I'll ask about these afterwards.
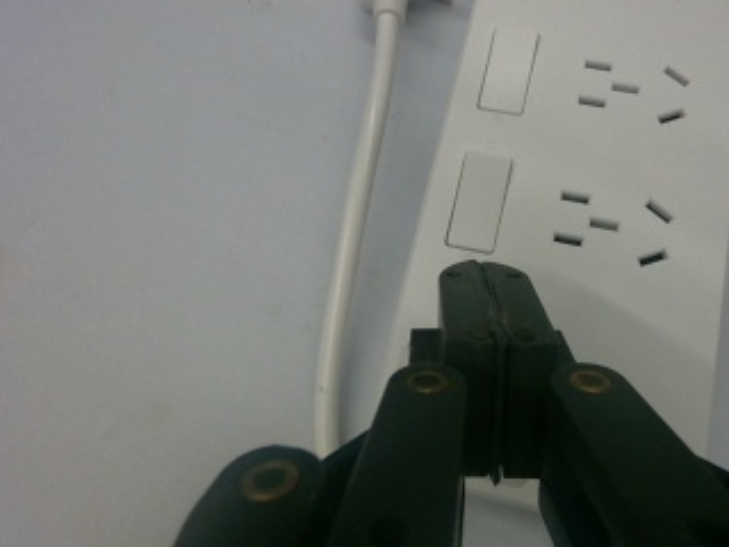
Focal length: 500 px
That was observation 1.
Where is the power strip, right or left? right
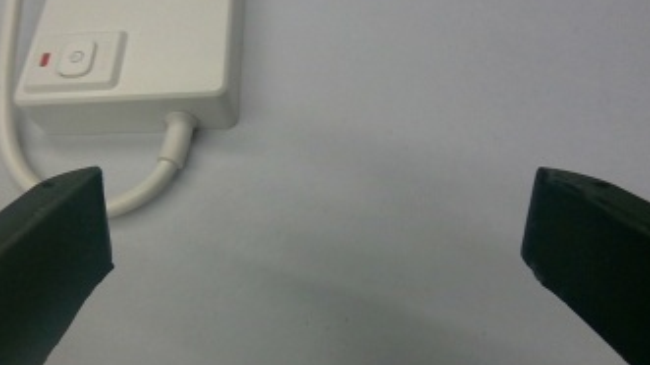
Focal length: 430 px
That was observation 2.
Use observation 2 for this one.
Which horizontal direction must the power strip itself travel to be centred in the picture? right
